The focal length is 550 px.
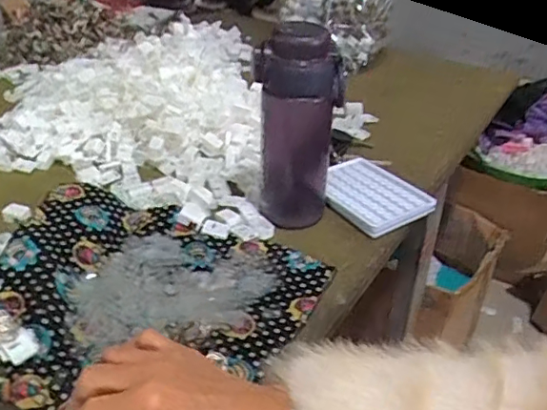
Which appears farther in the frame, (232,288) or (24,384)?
(232,288)

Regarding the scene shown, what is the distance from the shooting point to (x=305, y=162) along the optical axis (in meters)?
0.59

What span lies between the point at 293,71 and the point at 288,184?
12.7 centimetres

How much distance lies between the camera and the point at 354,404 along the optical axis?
32.9 centimetres

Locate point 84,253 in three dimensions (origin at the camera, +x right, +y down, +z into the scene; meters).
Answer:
(-0.178, 0.045, 0.518)

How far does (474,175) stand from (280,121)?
1.00 m

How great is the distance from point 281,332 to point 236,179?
253 millimetres

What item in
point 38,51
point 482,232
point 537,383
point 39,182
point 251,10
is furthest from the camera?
point 251,10

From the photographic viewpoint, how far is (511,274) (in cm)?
141.0

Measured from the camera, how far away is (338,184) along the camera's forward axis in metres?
0.64

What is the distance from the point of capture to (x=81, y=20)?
3.283ft

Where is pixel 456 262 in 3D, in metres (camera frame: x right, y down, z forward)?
(0.472, 0.148, 1.412)

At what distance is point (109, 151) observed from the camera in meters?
0.69

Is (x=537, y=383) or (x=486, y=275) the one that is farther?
(x=486, y=275)

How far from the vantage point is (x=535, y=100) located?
4.468 feet

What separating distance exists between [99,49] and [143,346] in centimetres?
59.0

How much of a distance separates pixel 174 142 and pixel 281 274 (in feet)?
0.90

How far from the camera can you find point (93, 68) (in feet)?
2.61

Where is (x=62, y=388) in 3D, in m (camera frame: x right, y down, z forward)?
(-0.159, 0.138, 0.413)

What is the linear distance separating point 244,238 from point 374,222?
141mm

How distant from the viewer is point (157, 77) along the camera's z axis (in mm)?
761

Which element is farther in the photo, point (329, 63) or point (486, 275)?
point (486, 275)

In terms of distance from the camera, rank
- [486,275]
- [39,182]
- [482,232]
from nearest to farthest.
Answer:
1. [39,182]
2. [486,275]
3. [482,232]
